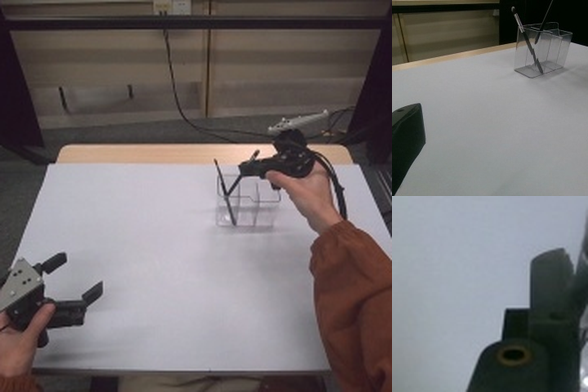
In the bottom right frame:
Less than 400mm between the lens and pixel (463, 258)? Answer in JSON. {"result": true}
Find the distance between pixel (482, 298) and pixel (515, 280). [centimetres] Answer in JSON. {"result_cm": 2.6}
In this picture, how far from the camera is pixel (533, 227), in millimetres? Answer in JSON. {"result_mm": 333}
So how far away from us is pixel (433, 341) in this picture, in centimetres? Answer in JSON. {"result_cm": 30.3}
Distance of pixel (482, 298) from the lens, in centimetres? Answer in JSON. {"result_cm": 31.0}
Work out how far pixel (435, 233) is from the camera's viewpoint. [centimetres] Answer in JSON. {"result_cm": 35.7}
